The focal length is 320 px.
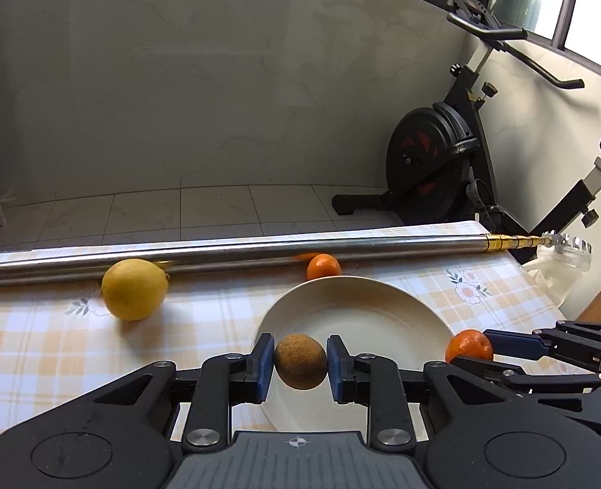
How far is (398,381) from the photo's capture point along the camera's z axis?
0.279 ft

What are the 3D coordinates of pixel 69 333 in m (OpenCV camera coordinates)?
(-0.216, 0.080, 0.237)

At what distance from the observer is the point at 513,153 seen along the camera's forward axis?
104.8 centimetres

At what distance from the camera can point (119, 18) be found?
784mm

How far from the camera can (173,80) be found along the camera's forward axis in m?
1.01

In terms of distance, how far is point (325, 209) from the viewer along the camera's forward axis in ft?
4.49

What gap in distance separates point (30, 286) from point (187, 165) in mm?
1076

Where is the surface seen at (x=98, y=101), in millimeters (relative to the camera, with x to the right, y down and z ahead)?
(-746, -546, 952)

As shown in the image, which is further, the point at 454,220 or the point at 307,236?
the point at 454,220

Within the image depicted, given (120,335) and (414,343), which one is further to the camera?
(414,343)

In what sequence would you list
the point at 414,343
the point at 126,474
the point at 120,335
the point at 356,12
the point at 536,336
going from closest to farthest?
1. the point at 126,474
2. the point at 536,336
3. the point at 120,335
4. the point at 414,343
5. the point at 356,12

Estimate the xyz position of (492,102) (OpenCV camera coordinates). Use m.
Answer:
(0.810, -0.616, 1.102)

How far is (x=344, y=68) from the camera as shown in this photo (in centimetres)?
117.2

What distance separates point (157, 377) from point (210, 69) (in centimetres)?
120.2

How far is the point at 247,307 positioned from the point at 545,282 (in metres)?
0.66

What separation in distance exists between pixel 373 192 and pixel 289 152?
47.4cm

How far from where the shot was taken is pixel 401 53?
117.5 cm

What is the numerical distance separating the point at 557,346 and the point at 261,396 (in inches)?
8.83

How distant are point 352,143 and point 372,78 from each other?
320 mm

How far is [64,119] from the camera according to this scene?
929 mm

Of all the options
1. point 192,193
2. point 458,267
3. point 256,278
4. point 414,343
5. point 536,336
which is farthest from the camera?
point 192,193

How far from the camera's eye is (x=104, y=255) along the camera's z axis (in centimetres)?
29.0

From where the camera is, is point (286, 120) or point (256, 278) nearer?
point (256, 278)
